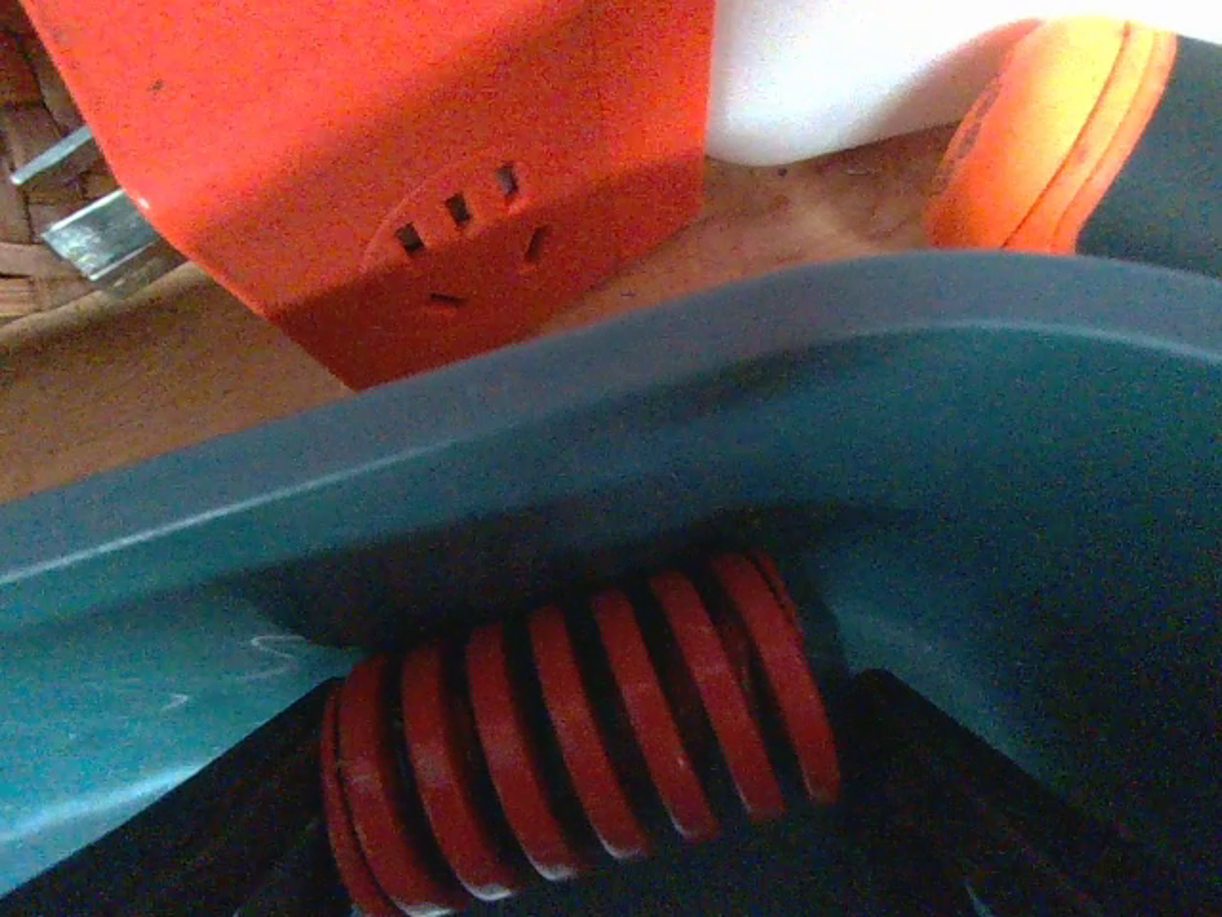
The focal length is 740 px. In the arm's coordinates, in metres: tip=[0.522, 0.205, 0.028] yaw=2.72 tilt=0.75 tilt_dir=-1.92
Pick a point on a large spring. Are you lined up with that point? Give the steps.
Large spring: pixel (506, 755)
Going straight down, the gripper lands at: (611, 710)
Offset right in the image ~ -0.010 m
Offset up in the image ~ -0.003 m
Image right, in the arm's axes = (cos(yaw), sin(yaw)) = (cos(2.72), sin(2.72)) = (-0.912, 0.409)
Image up, in the arm's axes = (-sin(yaw), cos(yaw)) = (-0.409, -0.912)
Move = offset right * image right + offset up * image up = -0.010 * (-0.912, 0.409) + (-0.003) * (-0.409, -0.912) = (0.010, -0.001) m
New position = tip + move = (0.522, 0.205) + (0.010, -0.001) = (0.532, 0.204) m
Length of the move = sqrt(0.010**2 + (-0.001)**2) = 0.010 m
Lined up (within 0.02 m)? 0.010 < 0.02, so yes
